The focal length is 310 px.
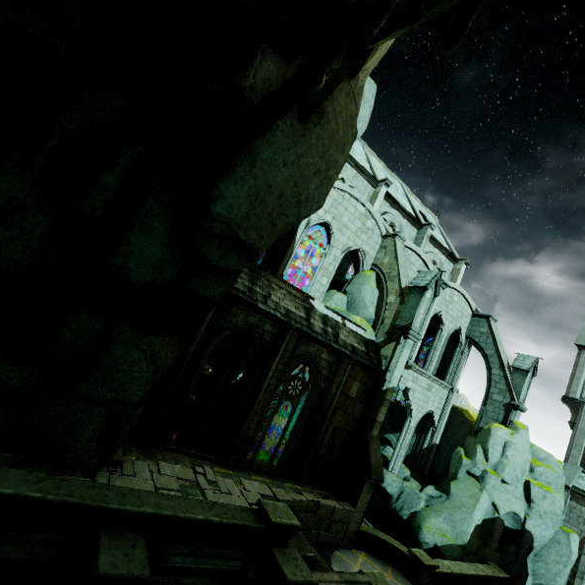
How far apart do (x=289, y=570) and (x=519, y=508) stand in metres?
18.1

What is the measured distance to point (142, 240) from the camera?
7430 mm

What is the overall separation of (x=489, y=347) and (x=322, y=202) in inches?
789

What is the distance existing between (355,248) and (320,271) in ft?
9.71

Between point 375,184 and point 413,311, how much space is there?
486 inches

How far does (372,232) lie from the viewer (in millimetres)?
19644

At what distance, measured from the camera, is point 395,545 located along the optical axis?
44.5ft

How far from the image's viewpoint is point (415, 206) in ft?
94.1

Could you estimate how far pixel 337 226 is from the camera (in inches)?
722

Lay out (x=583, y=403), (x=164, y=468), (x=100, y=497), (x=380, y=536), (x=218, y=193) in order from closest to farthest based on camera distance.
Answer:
(x=100, y=497)
(x=218, y=193)
(x=164, y=468)
(x=380, y=536)
(x=583, y=403)

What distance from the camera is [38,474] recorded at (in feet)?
19.3

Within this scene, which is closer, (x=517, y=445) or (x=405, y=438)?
(x=517, y=445)

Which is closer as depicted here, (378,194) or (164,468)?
(164,468)

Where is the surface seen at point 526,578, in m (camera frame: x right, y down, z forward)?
(13.09, 15.94, 17.37)

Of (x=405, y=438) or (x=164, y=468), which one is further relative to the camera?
(x=405, y=438)

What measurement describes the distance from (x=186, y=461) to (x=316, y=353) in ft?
20.4

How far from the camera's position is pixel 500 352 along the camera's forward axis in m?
22.5

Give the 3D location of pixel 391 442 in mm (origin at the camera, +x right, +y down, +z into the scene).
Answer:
(8277, 12427, 25972)

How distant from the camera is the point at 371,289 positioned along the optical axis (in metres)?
18.1

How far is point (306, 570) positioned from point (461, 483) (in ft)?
52.3

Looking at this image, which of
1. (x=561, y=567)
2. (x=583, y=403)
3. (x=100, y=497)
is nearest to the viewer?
(x=100, y=497)

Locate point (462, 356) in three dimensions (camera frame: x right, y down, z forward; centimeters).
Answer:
(1341, 497, 2463)

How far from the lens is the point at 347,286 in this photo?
18985 millimetres
